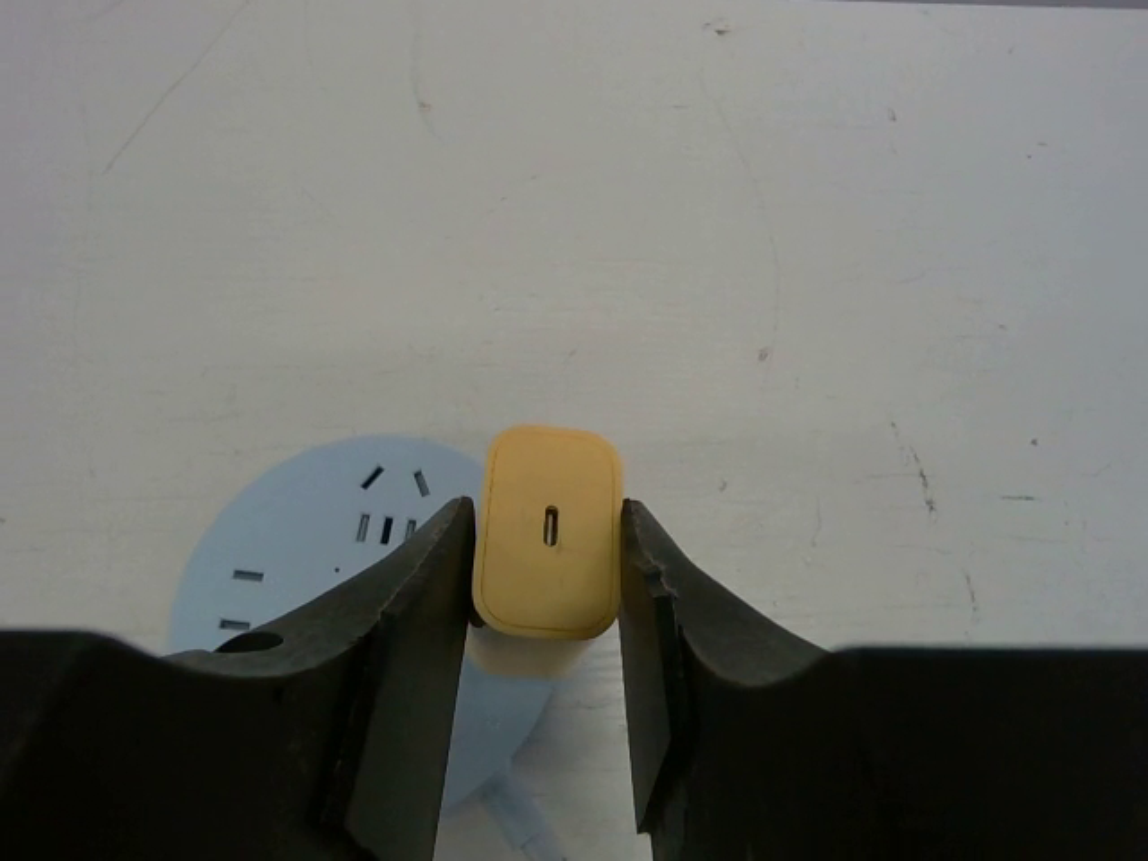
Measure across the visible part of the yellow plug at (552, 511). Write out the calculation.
Real size ≈ 4.2 cm
Opposite edges: (541, 645), (560, 429)
Size in pixels = √((560 - 541)² + (645 - 429)²) = 217 px
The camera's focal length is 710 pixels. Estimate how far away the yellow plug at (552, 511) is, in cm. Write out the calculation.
Distance = focal length · real size / size in pixels = 710 · 4.2 / 217 = 13.7 cm
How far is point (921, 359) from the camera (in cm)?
24.9
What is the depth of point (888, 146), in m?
0.284
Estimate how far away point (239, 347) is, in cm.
23.5
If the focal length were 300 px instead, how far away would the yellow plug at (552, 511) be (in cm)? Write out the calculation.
Distance = focal length · real size / size in pixels = 300 · 4.2 / 217 = 5.8 cm
